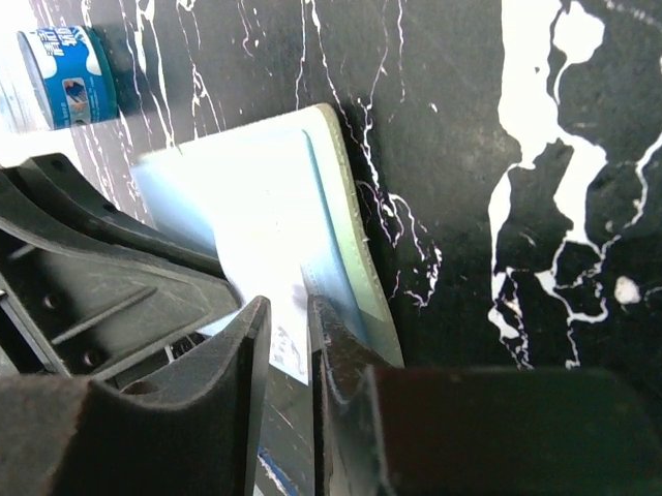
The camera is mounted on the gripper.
How wide does the hand have to open to take the blue-and-white tin near [63, 56]?
(A) 2.3 centimetres (B) 4.7 centimetres (C) 1.1 centimetres (D) 9.4 centimetres
B
What's the depth of the blue-and-white tin near [63, 56] in this frame?
(A) 28.2 centimetres (B) 239.7 centimetres (C) 57.6 centimetres (D) 117.5 centimetres
A
